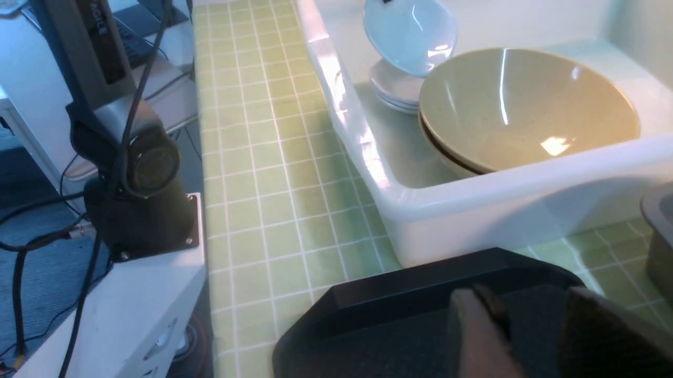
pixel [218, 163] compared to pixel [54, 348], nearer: pixel [54, 348]
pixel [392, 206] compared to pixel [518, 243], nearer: pixel [392, 206]
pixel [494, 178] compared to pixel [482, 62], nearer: pixel [494, 178]
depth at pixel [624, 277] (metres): 0.492
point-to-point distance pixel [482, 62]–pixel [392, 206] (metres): 0.297
